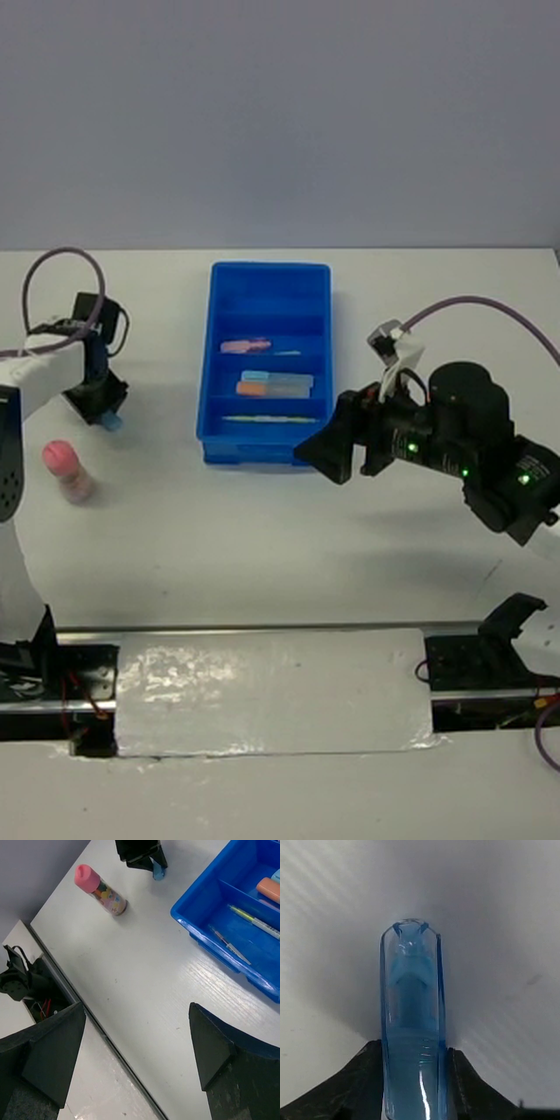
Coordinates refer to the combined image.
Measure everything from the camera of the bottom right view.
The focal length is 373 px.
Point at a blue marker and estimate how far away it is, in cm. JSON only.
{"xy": [412, 1000], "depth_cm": 14.0}
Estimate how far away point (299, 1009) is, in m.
0.15
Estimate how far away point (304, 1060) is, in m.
0.16
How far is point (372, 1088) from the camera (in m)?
0.12
